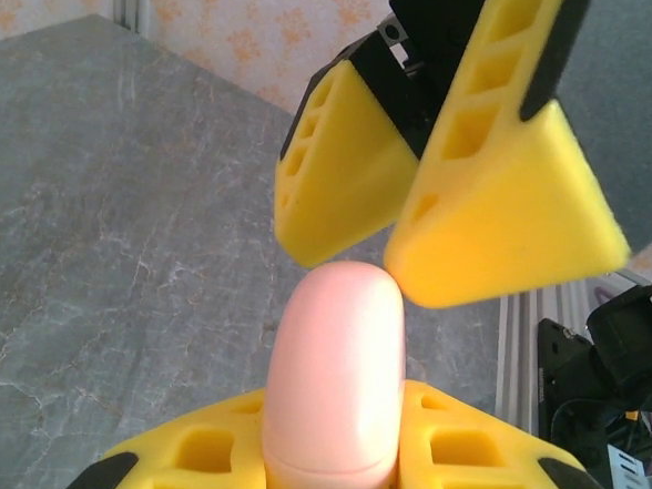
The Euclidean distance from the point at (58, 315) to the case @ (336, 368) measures 14 in.
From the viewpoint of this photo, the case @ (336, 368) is 2 in away.
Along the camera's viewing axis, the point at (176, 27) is 28 in out.
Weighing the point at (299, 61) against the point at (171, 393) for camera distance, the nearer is the point at (171, 393).
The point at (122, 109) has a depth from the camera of 21 in.
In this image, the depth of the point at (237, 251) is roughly 18 in.
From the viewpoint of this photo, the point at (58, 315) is 13 in away.
